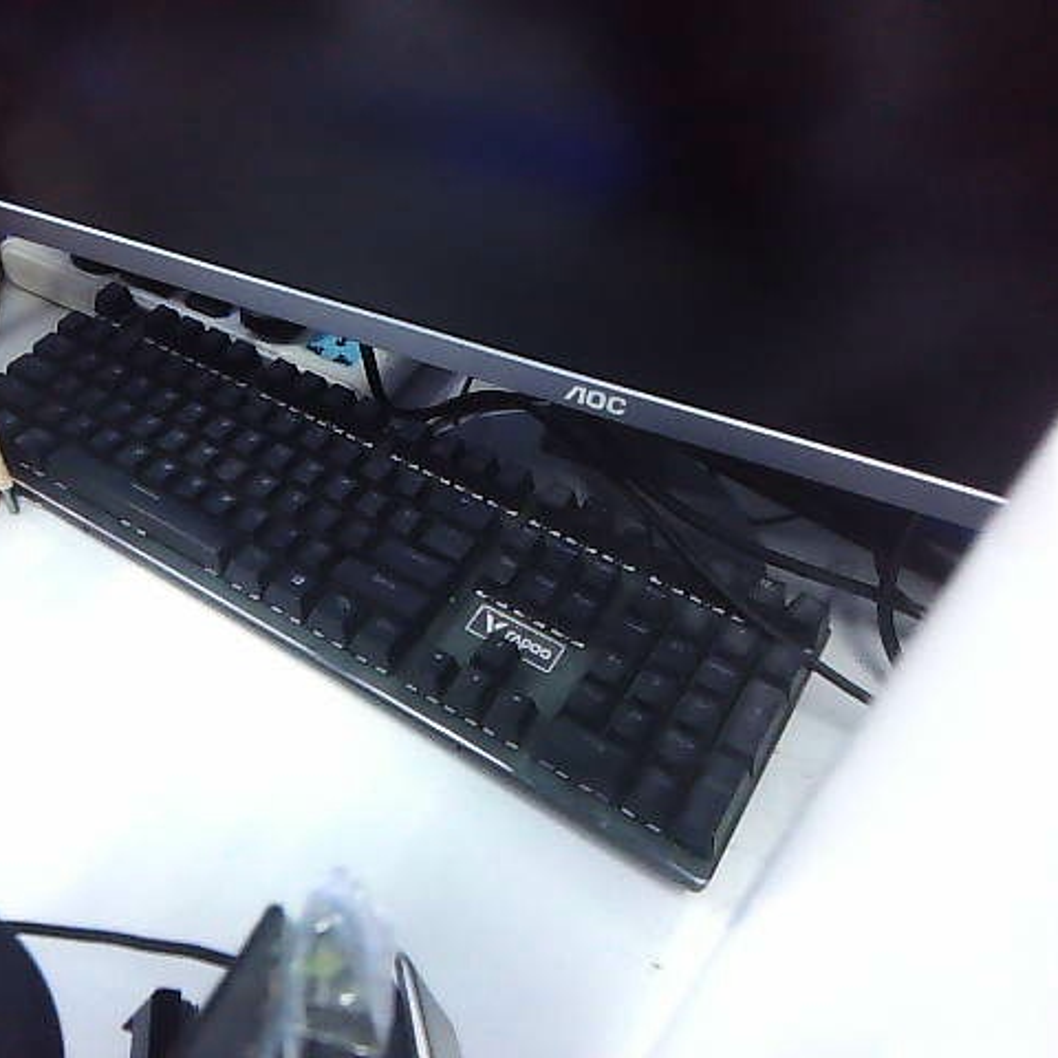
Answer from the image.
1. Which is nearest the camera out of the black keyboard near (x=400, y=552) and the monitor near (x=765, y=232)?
monitor
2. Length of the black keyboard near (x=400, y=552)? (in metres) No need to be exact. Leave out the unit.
0.43
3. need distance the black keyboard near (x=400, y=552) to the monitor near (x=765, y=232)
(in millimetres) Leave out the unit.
207
